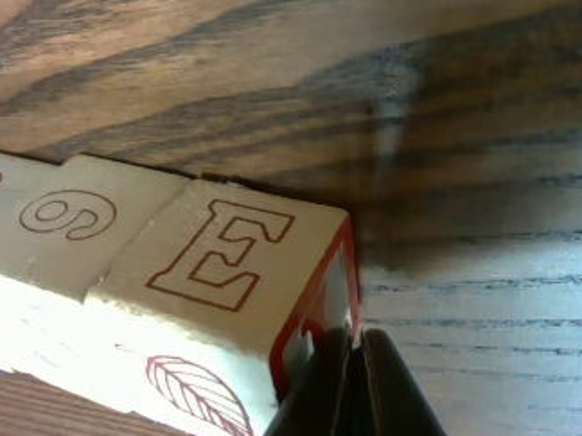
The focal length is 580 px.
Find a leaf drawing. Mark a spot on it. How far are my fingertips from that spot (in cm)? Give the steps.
Where the fingertips would meet: pixel (349, 360), depth ≈ 9.5 cm
Leaf drawing: pixel (185, 383), depth ≈ 8.5 cm
Ahead = object depth - fingertip depth = 8.5 - 9.5 = -1.0 cm
Right of the fingertips ≈ -2.4 cm
Down from the fingertips ≈ 0.0 cm
Straight-line distance = sqrt(ahead^2 + right^2 + down^2) = sqrt((-1.0)^2 + (-2.4)^2 + 0.0^2) = 2.6 cm
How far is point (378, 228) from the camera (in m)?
0.101
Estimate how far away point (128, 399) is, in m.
0.095
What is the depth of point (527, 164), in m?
0.084
